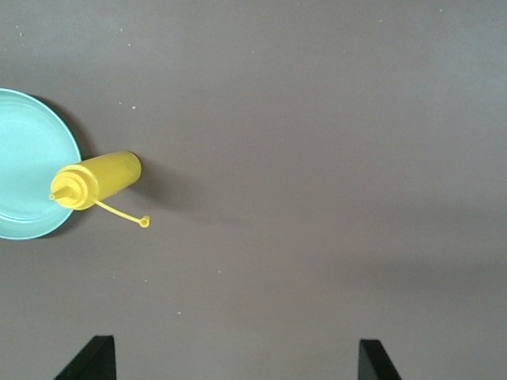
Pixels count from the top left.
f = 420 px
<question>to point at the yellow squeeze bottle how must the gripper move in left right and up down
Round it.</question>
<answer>Left: 17 cm, then up: 4 cm.</answer>
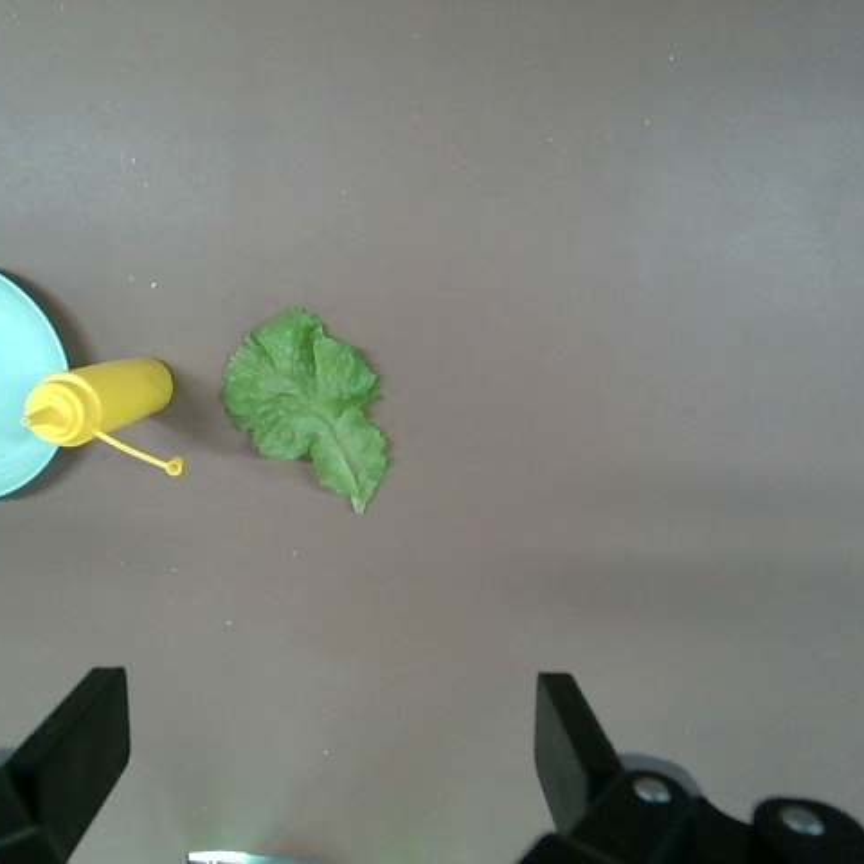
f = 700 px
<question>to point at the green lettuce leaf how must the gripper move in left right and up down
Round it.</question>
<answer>Left: 5 cm, then up: 5 cm.</answer>
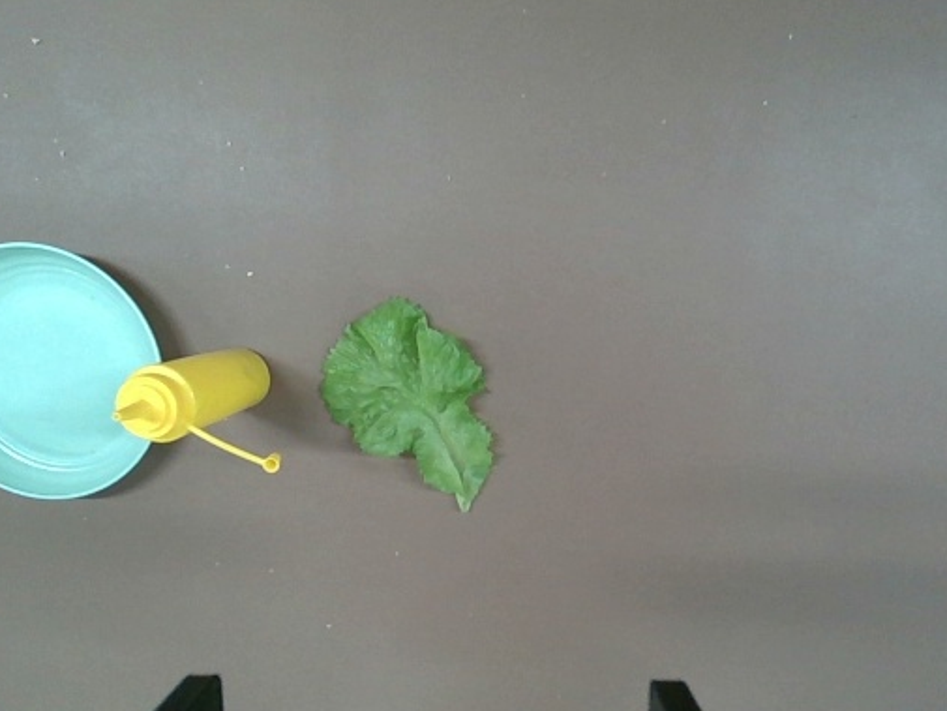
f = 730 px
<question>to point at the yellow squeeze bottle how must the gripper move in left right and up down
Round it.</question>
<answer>Left: 18 cm, then up: 5 cm.</answer>
